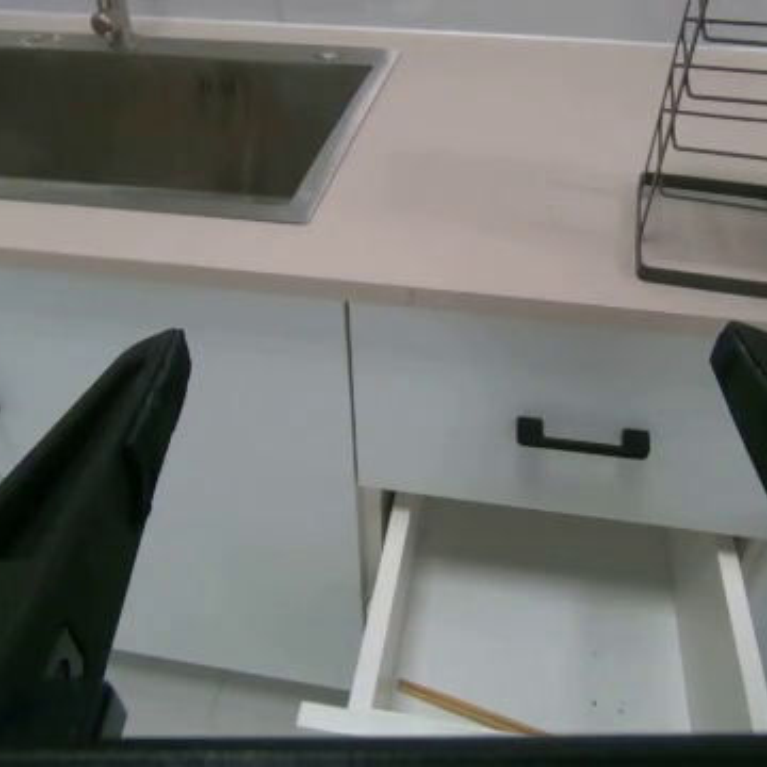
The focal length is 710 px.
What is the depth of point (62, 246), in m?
0.503
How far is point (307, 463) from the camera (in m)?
0.624
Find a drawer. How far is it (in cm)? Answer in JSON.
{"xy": [567, 618], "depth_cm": 73.2}
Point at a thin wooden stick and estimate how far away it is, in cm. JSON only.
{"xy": [416, 691], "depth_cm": 67.3}
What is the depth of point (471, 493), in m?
0.617
